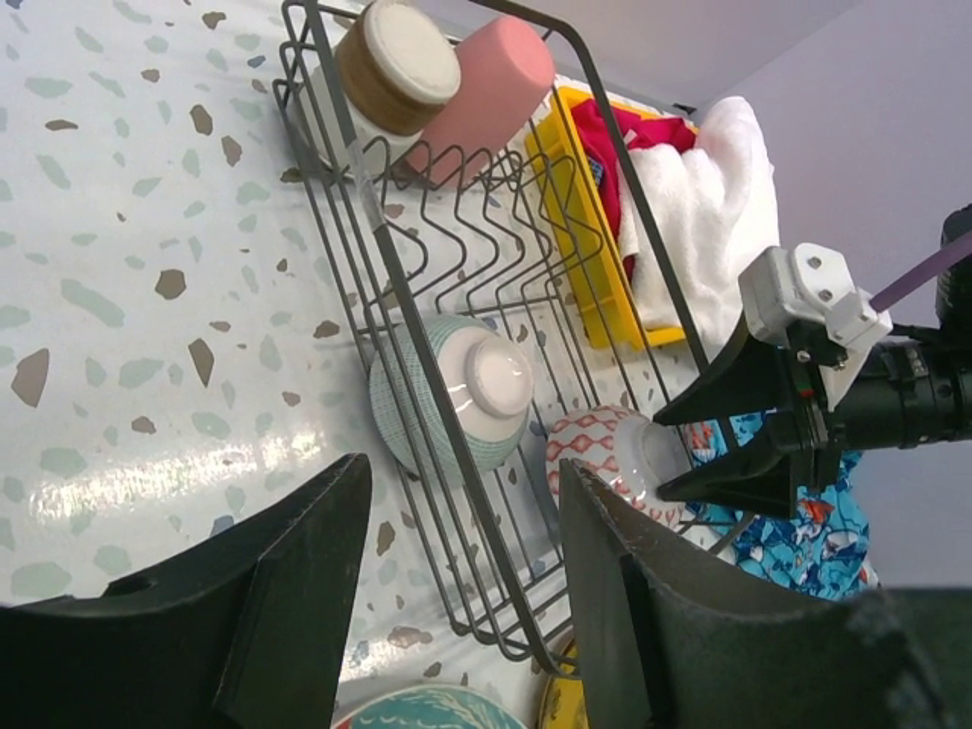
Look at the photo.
> Which one's nearer to the gripper jaws — the blue-patterned bowl @ (430, 706) or the patterned bowl @ (483, 368)?
The patterned bowl is closer.
